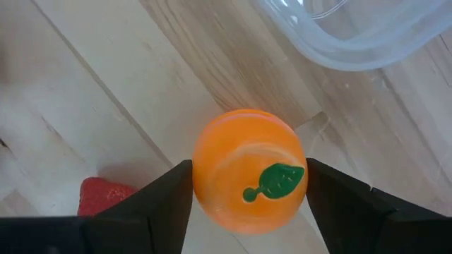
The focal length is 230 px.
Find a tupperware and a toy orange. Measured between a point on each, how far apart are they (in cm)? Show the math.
Tupperware: pixel (353, 32), depth ≈ 11.3 cm
Toy orange: pixel (248, 169), depth ≈ 8.7 cm
Gap across the image ≈ 8.4 cm
Depth gap = 11.3 - 8.7 = 2.6 cm
Distance = √(gap across the image² + depth gap²) = √(8.4² + 2.6²) = 8.8 cm
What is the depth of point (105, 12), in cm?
11.8
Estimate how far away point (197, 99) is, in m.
0.126
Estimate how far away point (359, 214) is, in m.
0.066
